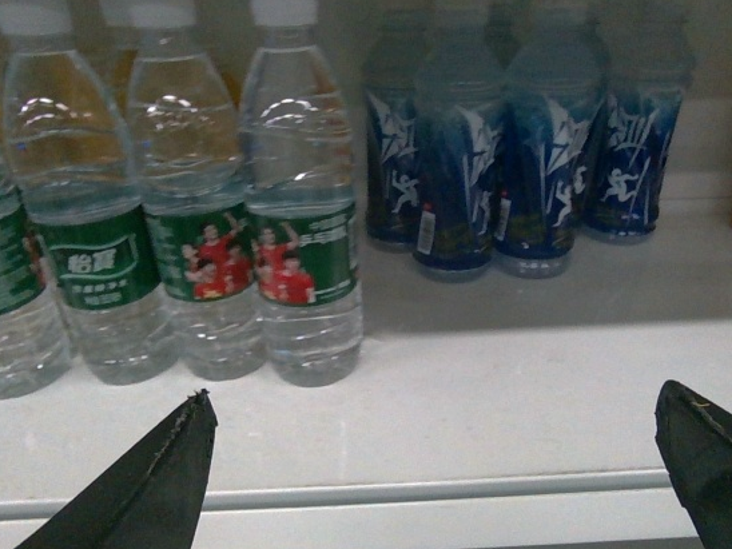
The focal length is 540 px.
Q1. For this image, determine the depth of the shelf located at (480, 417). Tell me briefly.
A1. 31.1 centimeters or so.

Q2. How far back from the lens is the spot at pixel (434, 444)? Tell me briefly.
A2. Its depth is about 29.4 centimeters.

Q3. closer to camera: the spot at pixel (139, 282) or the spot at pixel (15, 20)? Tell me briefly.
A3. That's the spot at pixel (15, 20).

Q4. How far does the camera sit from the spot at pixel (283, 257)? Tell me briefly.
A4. Looks like 29.2 centimeters.

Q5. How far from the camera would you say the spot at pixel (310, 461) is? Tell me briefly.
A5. The camera is 28.7 centimeters from the spot at pixel (310, 461).

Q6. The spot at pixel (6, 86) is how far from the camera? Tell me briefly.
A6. I'd say 27.4 centimeters.

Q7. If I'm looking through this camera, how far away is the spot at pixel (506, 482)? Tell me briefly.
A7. Somewhere near 27.0 centimeters.

